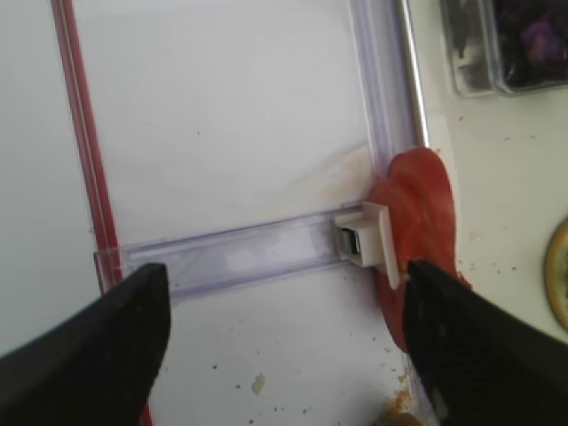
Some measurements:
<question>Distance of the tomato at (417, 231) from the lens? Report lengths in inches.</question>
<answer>Its depth is about 8.2 in.</answer>
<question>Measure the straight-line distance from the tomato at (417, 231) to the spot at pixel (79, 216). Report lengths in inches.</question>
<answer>Roughly 7.0 in.</answer>
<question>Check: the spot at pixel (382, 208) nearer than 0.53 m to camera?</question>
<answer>Yes.</answer>
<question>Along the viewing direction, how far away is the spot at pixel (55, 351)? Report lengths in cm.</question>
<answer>I'd estimate 7.4 cm.</answer>
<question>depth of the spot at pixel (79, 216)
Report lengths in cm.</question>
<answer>23.8 cm.</answer>
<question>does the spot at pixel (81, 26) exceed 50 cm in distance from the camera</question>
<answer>No.</answer>
